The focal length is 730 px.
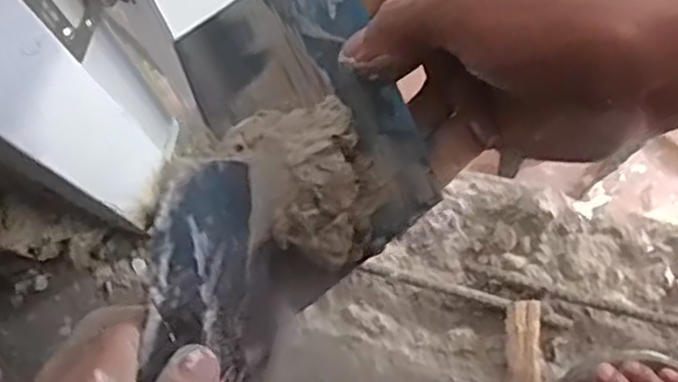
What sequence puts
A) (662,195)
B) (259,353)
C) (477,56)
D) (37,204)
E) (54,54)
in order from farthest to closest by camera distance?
(662,195) > (37,204) > (54,54) > (259,353) > (477,56)

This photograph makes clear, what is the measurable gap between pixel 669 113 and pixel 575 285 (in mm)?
360

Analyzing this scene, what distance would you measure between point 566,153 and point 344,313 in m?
0.339

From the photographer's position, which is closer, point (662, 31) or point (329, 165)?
point (662, 31)

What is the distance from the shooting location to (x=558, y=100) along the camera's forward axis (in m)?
0.261

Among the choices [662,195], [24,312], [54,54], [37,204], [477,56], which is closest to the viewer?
[477,56]

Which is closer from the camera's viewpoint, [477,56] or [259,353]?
[477,56]

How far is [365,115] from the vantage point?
301 millimetres

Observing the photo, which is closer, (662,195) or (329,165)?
(329,165)

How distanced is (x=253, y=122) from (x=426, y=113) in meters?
0.076

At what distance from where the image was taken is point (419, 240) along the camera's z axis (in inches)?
24.25

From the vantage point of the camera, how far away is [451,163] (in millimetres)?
299

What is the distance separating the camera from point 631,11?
0.239m

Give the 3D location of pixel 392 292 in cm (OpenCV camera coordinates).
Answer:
(4.4, 8.4, 60.3)

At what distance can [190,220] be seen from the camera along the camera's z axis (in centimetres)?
24.3

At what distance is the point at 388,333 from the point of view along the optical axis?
58.1 cm

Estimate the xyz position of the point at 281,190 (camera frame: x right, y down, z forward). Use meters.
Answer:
(-0.023, 0.000, 0.295)

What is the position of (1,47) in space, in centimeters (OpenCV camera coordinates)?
(-14.6, -6.2, 32.3)

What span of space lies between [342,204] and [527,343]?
32.1cm

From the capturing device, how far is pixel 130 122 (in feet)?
1.584

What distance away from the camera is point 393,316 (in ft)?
1.957

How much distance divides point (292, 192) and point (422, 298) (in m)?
0.331

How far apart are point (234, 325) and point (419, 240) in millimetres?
359
